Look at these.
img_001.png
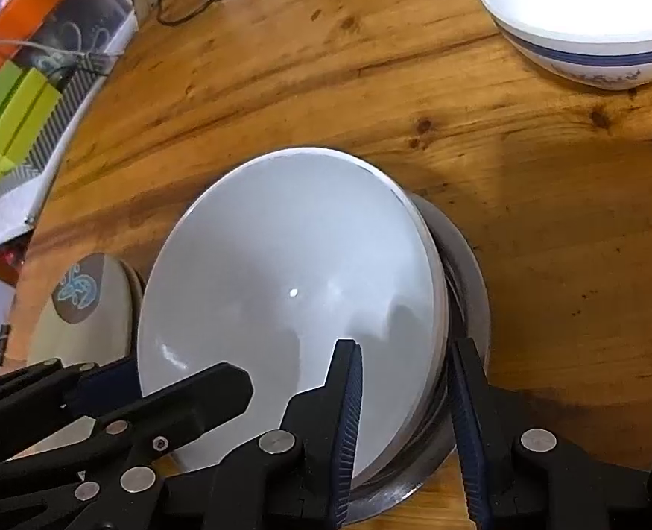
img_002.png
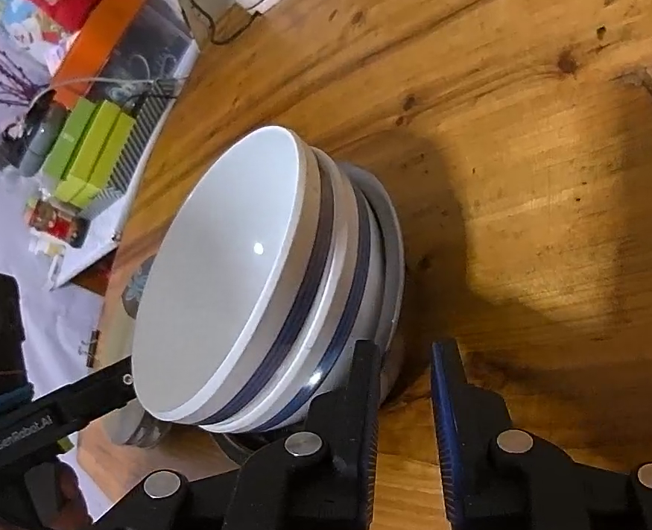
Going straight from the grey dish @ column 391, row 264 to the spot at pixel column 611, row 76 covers 4.6 inches.
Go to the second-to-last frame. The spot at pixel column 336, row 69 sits 11.3 inches from the camera.
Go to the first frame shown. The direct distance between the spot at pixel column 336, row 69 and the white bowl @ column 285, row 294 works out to 7.1 inches.
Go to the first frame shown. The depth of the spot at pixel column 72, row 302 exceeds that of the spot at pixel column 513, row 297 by 5.3 inches.
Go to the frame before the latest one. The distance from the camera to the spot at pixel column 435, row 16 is 10.2 inches.
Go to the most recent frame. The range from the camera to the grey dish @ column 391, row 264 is 5.4 inches.
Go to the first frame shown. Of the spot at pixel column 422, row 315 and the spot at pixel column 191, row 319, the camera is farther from the spot at pixel column 191, row 319.
